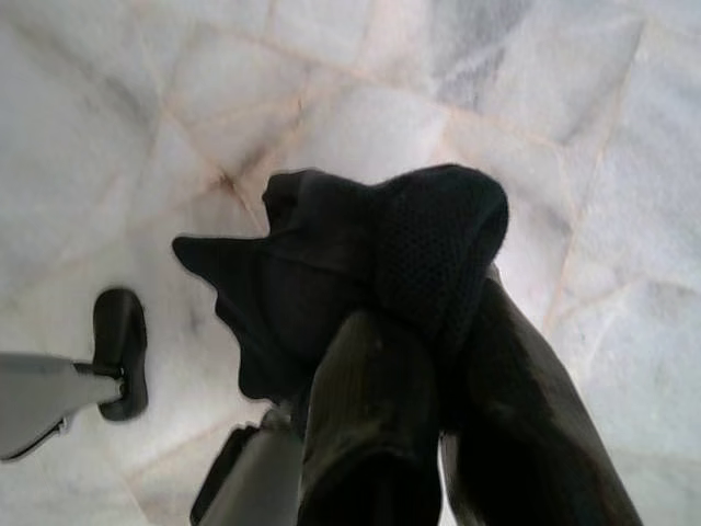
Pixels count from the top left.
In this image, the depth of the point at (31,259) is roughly 628mm.
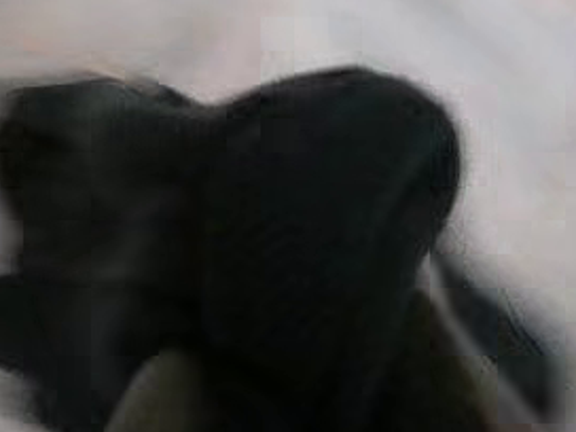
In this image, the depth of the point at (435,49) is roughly 685mm.
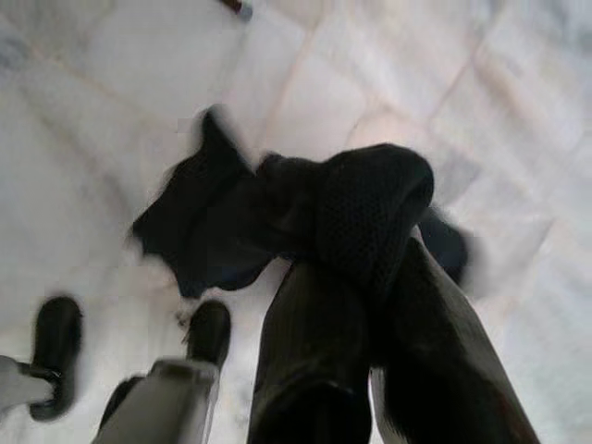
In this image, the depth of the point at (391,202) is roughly 63mm.
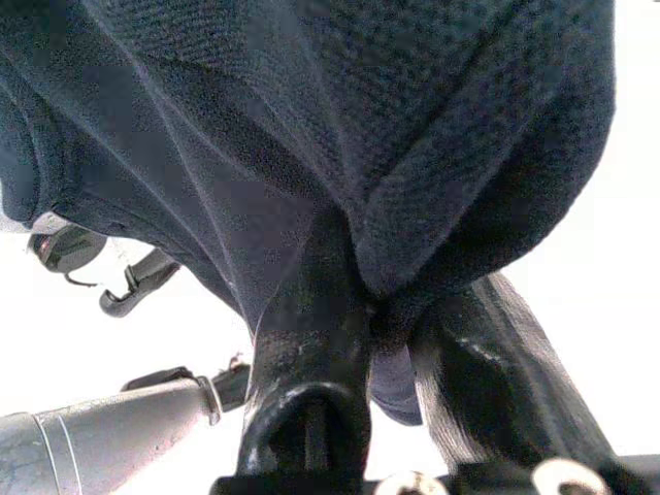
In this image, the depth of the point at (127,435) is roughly 325mm.
